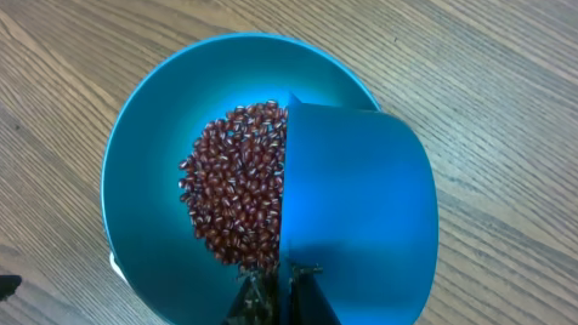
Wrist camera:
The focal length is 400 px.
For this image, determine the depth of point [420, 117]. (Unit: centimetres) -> 28.8 cm, roughly.
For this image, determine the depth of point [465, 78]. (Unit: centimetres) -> 28.2 cm, roughly.
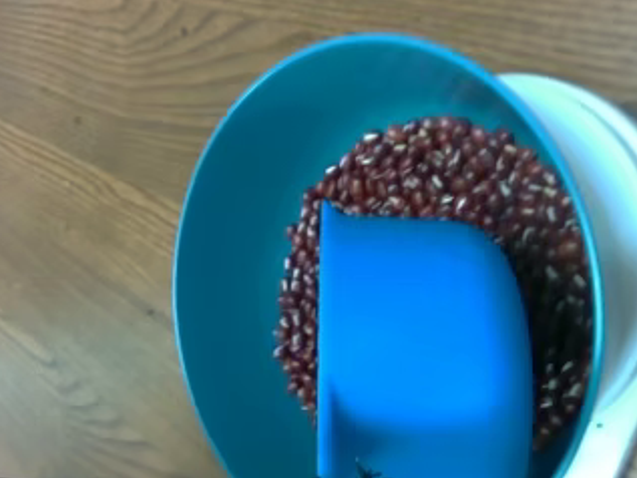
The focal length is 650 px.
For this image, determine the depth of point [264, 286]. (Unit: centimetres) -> 27.3 cm, roughly.
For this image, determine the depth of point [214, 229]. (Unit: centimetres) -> 25.9 cm, roughly.
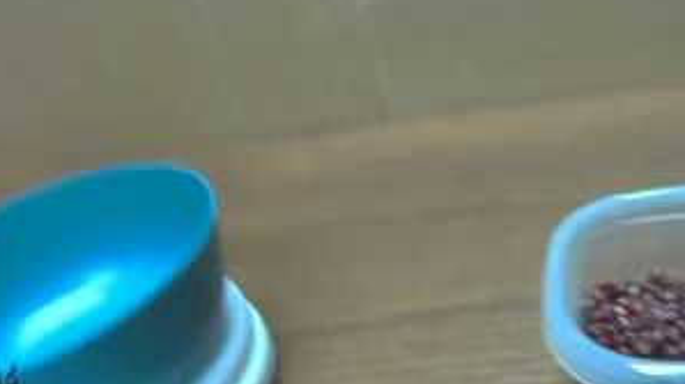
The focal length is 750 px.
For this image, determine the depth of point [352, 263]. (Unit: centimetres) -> 47.3 cm, roughly.
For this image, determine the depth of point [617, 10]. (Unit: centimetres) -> 56.1 cm, roughly.
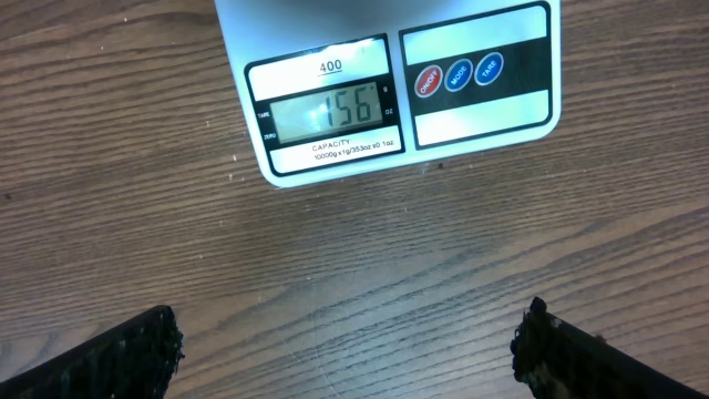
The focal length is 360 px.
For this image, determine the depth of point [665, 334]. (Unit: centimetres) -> 21.7 cm, roughly.
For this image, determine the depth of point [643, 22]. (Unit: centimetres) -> 18.0 cm, roughly.
